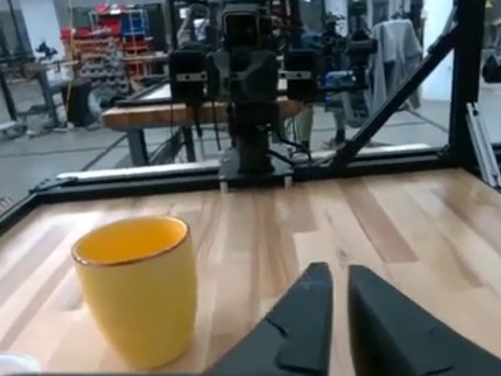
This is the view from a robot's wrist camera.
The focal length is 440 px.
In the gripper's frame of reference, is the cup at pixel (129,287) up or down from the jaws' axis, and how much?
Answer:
10 cm down
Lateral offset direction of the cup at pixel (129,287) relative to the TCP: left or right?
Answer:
Left
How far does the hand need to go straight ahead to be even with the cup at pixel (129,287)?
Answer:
About 17 cm
